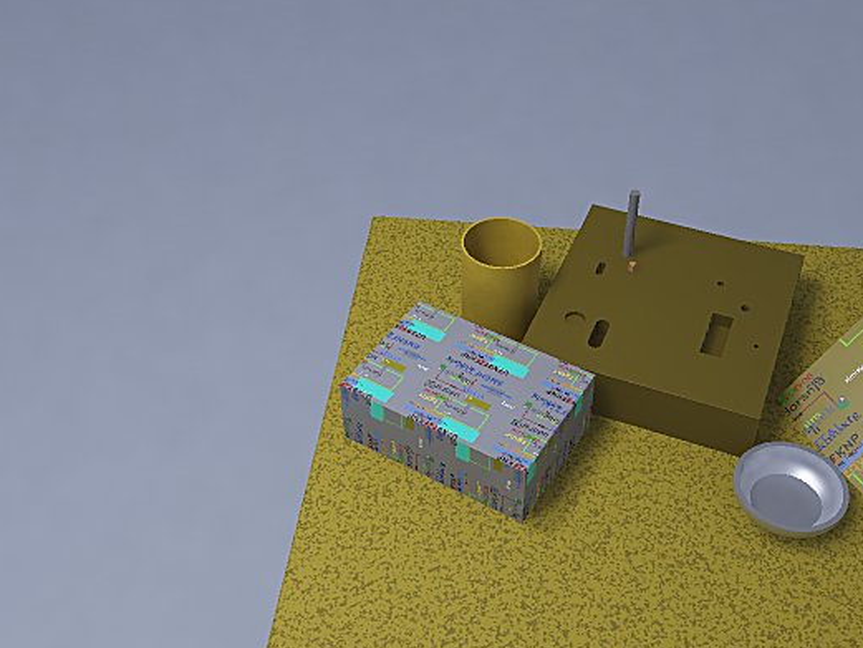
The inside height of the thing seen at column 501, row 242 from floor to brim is 8cm.
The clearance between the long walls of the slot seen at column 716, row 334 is 2cm.
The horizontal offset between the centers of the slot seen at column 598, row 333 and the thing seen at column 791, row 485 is 19cm.
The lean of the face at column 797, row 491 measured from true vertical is 90 degrees.
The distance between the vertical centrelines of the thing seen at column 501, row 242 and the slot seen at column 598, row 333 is 10cm.
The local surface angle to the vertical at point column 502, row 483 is 0 degrees.
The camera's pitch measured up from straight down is 46 degrees.
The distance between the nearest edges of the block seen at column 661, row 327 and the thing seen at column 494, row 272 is 1cm.
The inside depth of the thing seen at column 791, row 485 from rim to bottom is 2cm.
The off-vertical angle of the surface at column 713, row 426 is 0 degrees.
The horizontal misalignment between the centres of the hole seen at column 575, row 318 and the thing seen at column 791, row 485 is 22cm.
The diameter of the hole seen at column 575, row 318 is 2cm.
